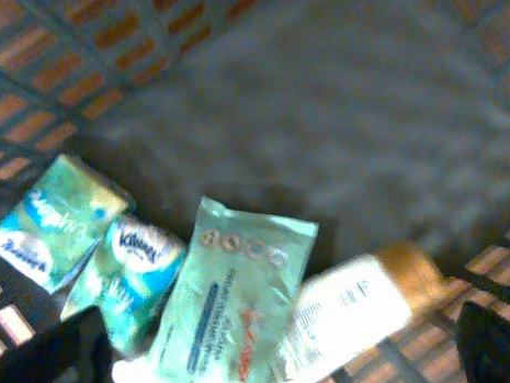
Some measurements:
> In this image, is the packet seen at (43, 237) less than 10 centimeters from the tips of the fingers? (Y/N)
N.
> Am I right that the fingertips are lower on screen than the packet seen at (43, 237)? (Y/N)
Y.
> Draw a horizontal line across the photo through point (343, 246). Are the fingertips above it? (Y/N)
N.
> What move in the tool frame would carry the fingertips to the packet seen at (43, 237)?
Left by 14.7 centimeters, down by 4.4 centimeters and forward by 11.2 centimeters.
